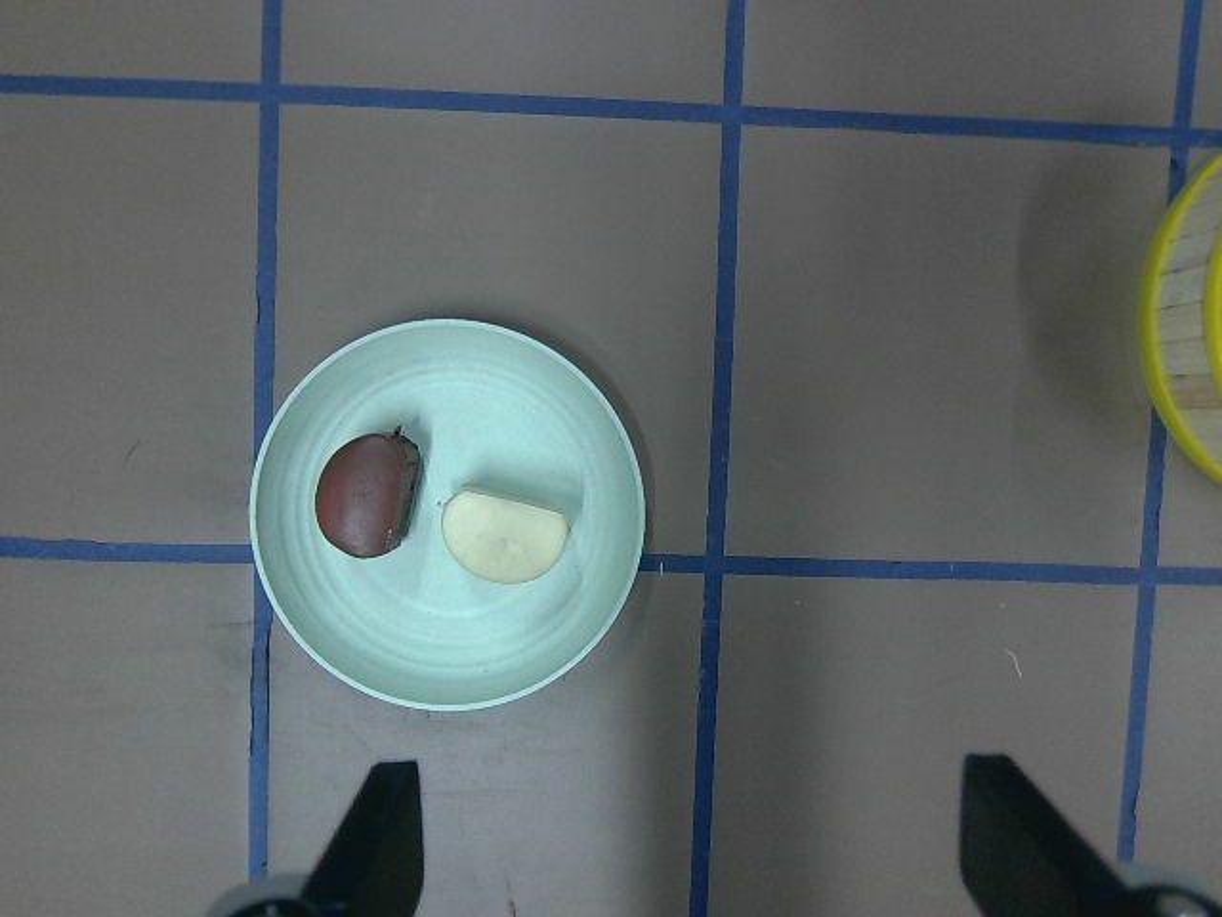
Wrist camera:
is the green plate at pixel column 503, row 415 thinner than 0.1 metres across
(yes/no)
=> No
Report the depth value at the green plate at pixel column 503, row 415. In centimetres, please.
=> Roughly 46.8 centimetres from the viewpoint.
